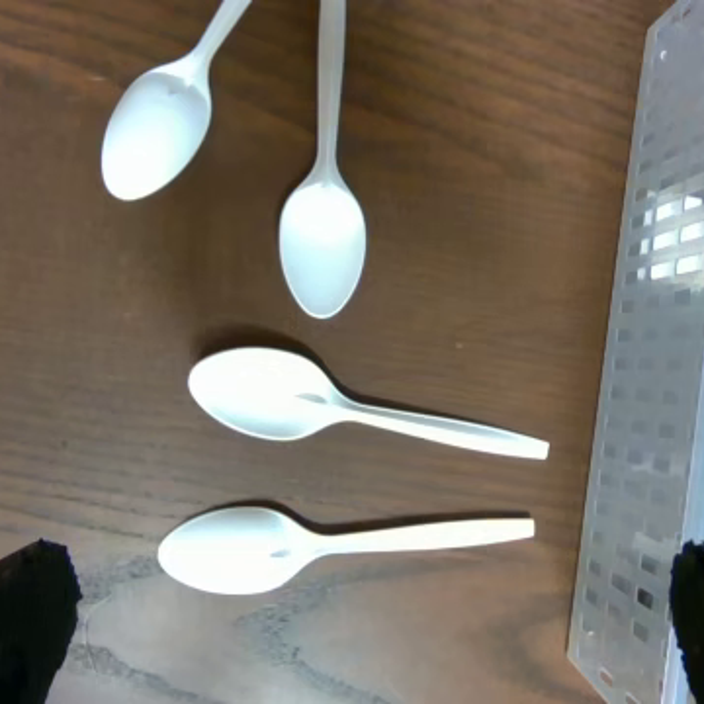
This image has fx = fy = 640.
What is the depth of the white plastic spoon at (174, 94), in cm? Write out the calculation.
Real size ≈ 3.2 cm
Edge pixels: (139, 77), (209, 112)
Size in pixels = √((209 - 139)² + (112 - 77)²) = 78 px
Depth = focal length · real size / size in pixels = 640 · 3.2 / 78 = 26.3 cm
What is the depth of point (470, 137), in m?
0.297
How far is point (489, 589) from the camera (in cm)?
29.8
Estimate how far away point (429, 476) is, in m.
0.292
